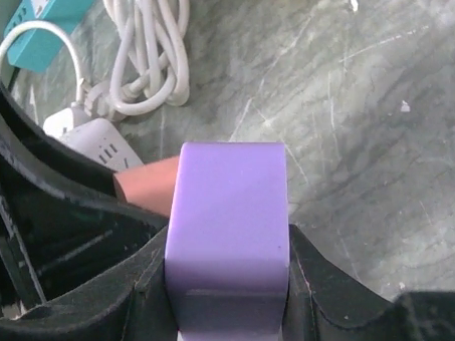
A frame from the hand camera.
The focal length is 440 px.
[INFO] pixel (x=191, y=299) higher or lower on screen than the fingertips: lower
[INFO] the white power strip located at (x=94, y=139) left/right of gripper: left
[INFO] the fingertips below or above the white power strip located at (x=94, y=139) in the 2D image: below
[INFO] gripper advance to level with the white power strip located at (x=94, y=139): 5 in
